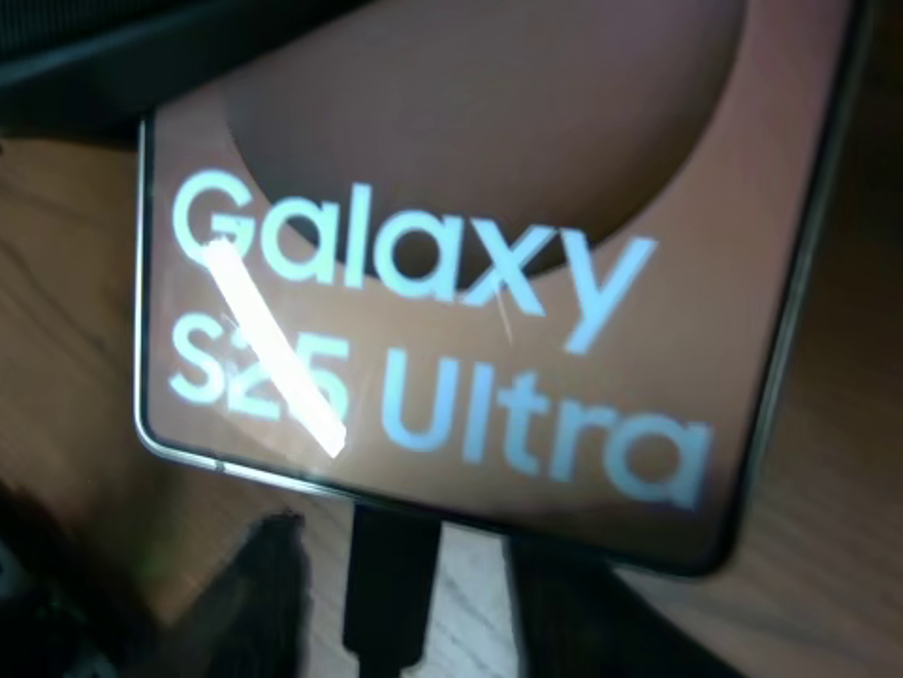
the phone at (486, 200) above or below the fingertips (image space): above
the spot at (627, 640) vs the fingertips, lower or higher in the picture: lower
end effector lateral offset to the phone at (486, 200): right by 0.4 inches
